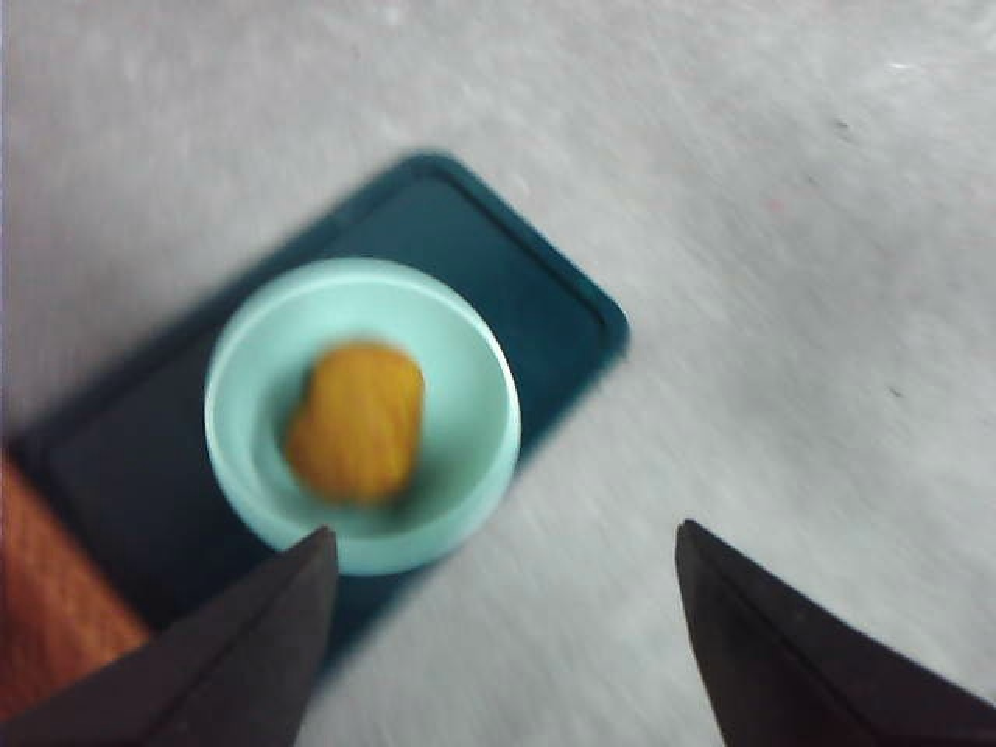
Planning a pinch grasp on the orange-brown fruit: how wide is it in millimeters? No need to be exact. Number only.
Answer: 55
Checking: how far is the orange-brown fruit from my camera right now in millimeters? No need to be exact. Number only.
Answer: 296
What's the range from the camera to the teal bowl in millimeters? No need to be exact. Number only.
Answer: 317
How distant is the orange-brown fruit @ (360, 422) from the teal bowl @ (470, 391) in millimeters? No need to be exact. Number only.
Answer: 51
